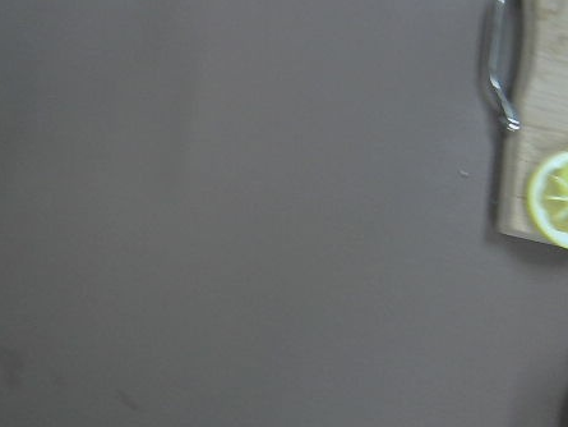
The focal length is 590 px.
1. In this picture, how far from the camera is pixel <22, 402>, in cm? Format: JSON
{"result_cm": 32.1}
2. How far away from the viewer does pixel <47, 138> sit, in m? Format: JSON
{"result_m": 0.341}
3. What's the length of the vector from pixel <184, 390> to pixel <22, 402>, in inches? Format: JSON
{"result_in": 3.5}
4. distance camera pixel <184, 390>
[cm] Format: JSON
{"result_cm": 33.4}
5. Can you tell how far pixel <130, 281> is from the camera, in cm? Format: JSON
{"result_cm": 33.8}
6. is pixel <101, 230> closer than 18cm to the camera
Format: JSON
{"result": false}
